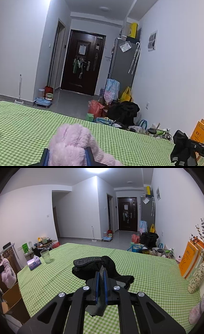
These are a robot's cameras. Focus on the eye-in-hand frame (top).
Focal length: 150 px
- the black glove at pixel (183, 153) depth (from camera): 0.28 m
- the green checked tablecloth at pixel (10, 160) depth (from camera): 0.34 m
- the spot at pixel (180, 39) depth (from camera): 1.50 m
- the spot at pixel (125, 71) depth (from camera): 3.36 m
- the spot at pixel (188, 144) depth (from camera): 0.29 m
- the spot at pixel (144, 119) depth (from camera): 2.11 m
